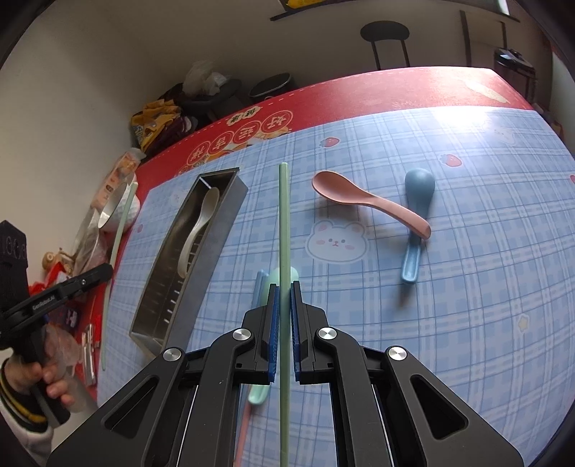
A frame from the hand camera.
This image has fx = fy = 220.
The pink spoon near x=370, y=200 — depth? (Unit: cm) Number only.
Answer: 21.5
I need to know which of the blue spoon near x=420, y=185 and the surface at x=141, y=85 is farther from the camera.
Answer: surface at x=141, y=85
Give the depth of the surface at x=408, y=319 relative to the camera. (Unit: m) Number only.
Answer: 0.163
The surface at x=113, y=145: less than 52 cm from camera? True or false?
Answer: False
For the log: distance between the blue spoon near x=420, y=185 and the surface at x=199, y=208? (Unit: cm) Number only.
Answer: 32.6
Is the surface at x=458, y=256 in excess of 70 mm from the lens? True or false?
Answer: True
